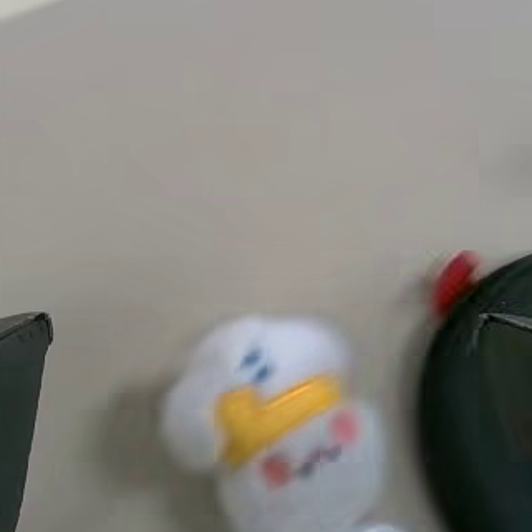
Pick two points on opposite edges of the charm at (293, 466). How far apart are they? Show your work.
Physical size ≈ 5.3 cm
Edge pixels: (221, 503), (380, 423)
Size in pixels = √((380 − 221)² + (503 − 423)²) = 178 px
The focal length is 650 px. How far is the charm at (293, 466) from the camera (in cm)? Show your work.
Distance = focal length × physical size / size in pixels = 650 × 5.3 / 178 = 19.4 cm
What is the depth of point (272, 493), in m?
0.184
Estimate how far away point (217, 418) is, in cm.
19.2
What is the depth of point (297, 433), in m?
0.187
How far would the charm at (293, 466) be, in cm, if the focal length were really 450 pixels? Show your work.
Distance = focal length × physical size / size in pixels = 450 × 5.3 / 178 = 13.4 cm
